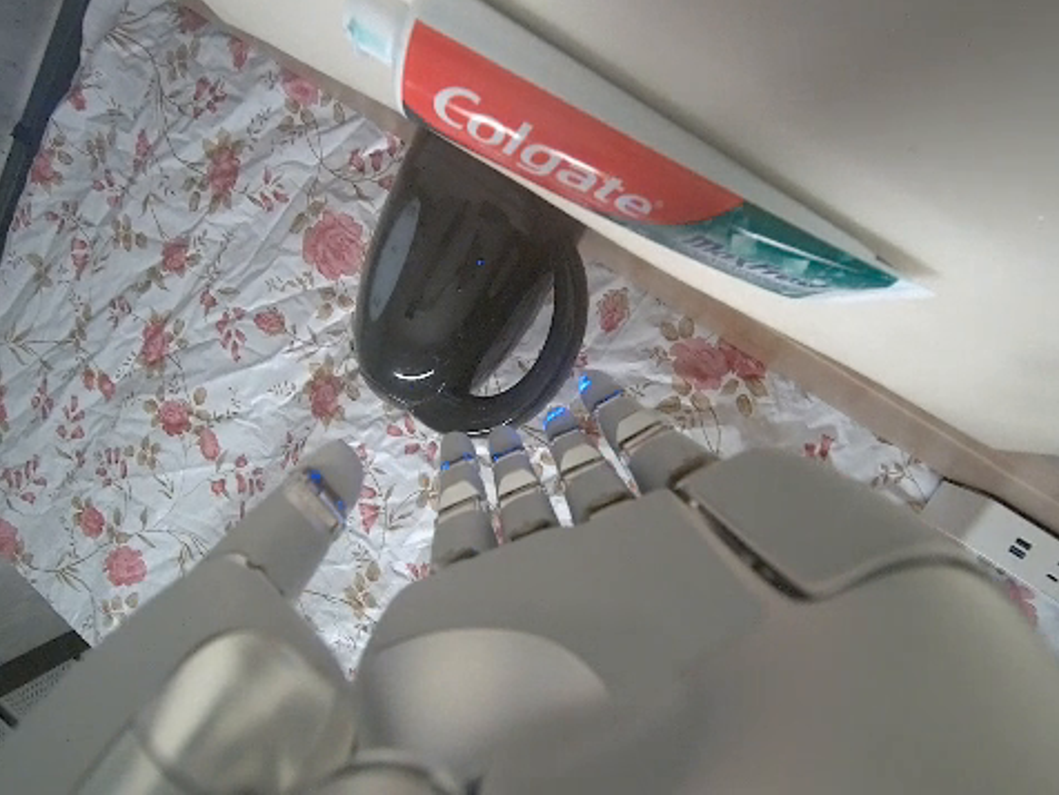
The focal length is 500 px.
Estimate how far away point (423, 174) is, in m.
0.368
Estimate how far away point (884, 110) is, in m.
0.097
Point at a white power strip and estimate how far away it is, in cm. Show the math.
Pixel: (1031, 560)
Endpoints: (1021, 583), (1051, 534)
Apparent size = √((1051 − 1021)² + (583 − 534)²) = 57 px
Physical size ≈ 5.0 cm
Distance = focal length × physical size / apparent size = 500 × 5.0 / 57 = 43.9 cm
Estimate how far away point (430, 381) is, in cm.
42.3
